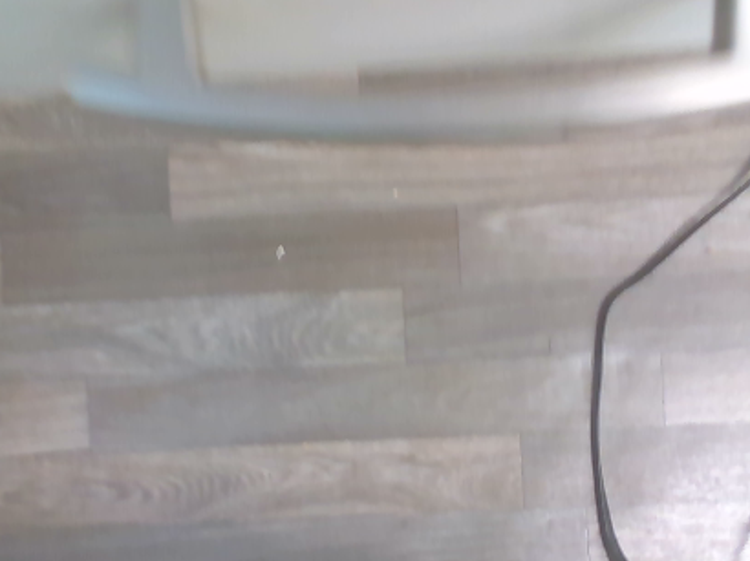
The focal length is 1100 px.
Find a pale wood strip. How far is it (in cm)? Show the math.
Position in the image: (428, 476)
Edges: (179, 454), (182, 521)
Size in the image = sqrt((182 - 179)**2 + (521 - 454)**2) = 67 px
Actual size ~ 5.9 cm
Depth = focal length * actual size / size in the image = 1100 * 5.9 / 67 = 96.9 cm
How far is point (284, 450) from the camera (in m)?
0.965
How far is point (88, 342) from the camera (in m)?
0.968
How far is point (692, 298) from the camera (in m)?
0.951
